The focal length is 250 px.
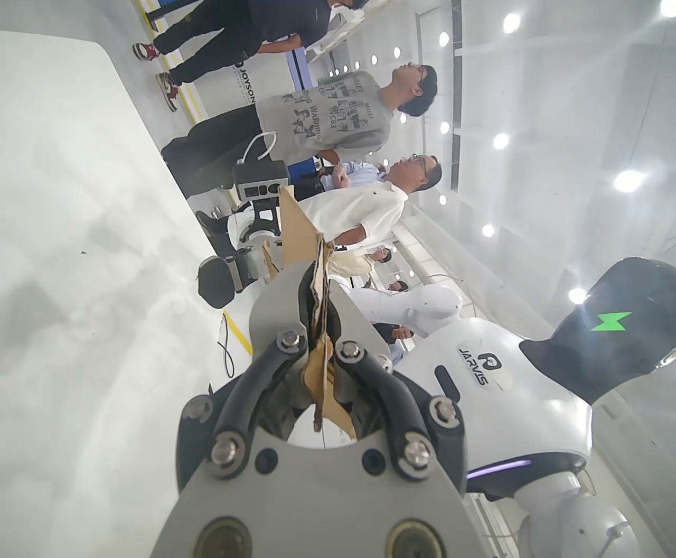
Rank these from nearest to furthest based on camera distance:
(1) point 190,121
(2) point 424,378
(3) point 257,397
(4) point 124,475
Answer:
(3) point 257,397, (4) point 124,475, (2) point 424,378, (1) point 190,121

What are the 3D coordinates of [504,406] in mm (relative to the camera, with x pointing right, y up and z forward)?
(272, -183, 364)

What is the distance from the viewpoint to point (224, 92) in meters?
2.301

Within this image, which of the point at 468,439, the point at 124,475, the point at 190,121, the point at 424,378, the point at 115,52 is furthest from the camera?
the point at 190,121

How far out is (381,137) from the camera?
131.8cm

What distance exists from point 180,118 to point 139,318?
245.3 cm

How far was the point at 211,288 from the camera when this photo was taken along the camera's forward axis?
0.953 ft

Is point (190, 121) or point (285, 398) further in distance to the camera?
point (190, 121)

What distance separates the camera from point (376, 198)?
1280mm

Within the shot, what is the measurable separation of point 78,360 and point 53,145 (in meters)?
0.276

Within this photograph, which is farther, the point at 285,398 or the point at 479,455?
the point at 479,455

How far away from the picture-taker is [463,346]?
44.4cm

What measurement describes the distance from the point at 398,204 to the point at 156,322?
47.08 inches

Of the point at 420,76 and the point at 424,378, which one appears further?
the point at 420,76

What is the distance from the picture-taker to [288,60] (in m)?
2.226

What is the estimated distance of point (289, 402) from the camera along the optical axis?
8.8 cm

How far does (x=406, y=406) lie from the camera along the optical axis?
68mm

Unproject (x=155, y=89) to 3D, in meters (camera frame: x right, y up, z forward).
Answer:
(-1.256, 1.454, 1.775)

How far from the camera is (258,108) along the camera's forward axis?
4.245 feet

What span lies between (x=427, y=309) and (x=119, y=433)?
61.0 cm

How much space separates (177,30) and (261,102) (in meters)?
0.958

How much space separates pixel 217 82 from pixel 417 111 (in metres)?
1.974

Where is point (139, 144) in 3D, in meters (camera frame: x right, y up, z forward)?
(-0.371, 0.281, 0.488)
